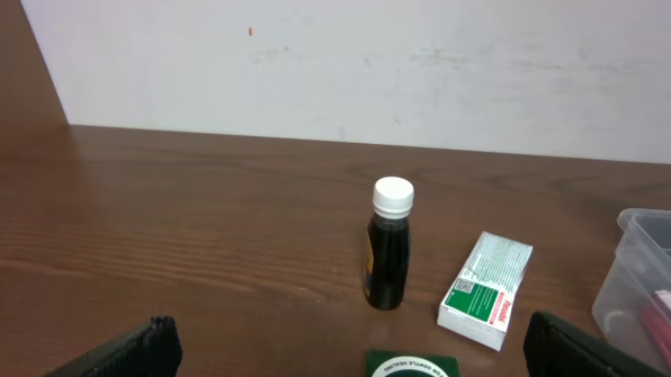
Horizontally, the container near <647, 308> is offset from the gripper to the right.
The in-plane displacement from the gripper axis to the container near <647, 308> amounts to 210 mm to the right and 103 mm down.
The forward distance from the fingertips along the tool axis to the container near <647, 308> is 122 mm.
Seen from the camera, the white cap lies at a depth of 267 mm.
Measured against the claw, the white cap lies right.
